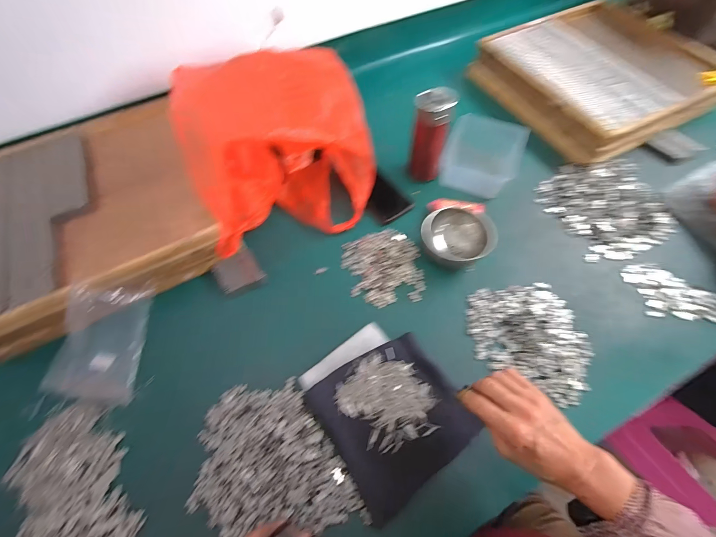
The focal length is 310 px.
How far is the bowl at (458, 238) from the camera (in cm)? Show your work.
Edges: (420, 238), (497, 238)
True size ≈ 13.3 cm
Size in pixels = 497 − 420 = 77 px
Depth = focal length × true size ÷ size in pixels = 310 × 13.3 ÷ 77 = 53.5 cm
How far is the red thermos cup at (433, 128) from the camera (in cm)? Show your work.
Edges: (440, 86), (414, 180)
True size ≈ 18.3 cm
Size in pixels = √((440 − 414)² + (180 − 86)²) = 98 px
Depth = focal length × true size ÷ size in pixels = 310 × 18.3 ÷ 98 = 57.9 cm
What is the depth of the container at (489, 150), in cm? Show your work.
Edges: (495, 118), (470, 195)
True size ≈ 15.8 cm
Size in pixels = √((495 − 470)² + (195 − 118)²) = 81 px
Depth = focal length × true size ÷ size in pixels = 310 × 15.8 ÷ 81 = 60.5 cm
